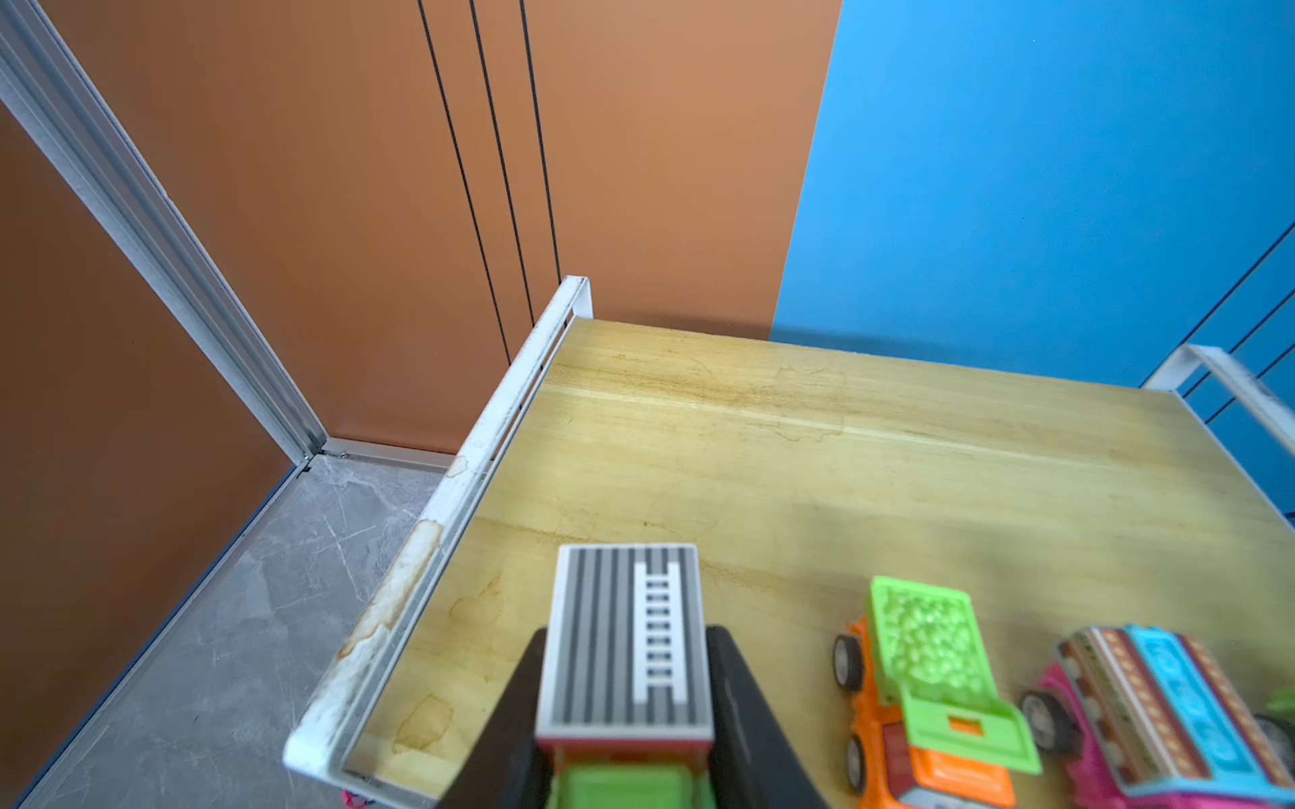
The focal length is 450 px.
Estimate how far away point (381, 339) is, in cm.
52.7
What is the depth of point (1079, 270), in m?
0.346
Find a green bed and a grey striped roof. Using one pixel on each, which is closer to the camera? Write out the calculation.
Green bed: at (925, 671), depth ~ 10.7 cm
Grey striped roof: at (622, 596), depth ~ 7.8 cm
Depths: 7.8 < 10.7
Closer: grey striped roof
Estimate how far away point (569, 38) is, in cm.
30.8
